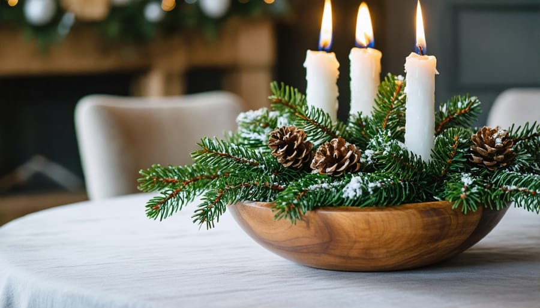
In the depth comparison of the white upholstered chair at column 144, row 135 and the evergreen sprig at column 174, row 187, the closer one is the evergreen sprig.
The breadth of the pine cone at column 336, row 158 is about 6 centimetres.
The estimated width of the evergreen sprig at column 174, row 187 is 6 centimetres.
